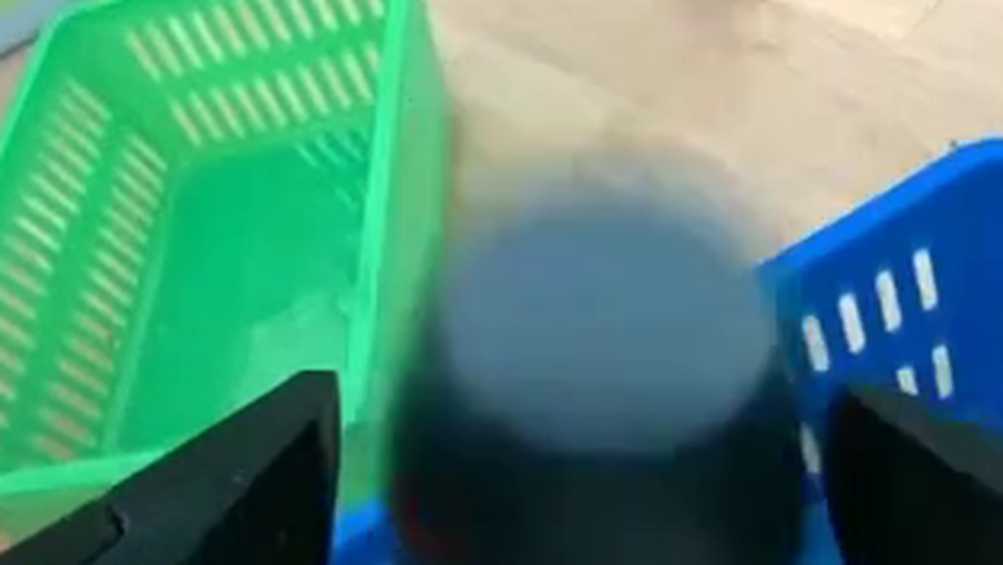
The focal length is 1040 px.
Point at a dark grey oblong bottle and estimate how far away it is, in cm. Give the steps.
Location: (602, 502)
Edge pixels: (394, 434), (800, 534)
Span in pixels = sqrt((800 - 394)^2 + (534 - 434)^2) = 418 px
Physical span ≈ 4.5 cm
Distance from the camera = focal length * physical span / span in pixels = 1040 * 4.5 / 418 = 11.2 cm
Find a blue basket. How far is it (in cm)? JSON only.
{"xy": [991, 295], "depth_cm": 16.2}
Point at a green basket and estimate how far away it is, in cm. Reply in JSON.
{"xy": [196, 241], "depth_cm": 30.4}
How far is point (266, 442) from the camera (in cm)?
8.6
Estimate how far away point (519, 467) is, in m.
0.104
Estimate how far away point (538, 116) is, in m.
0.287
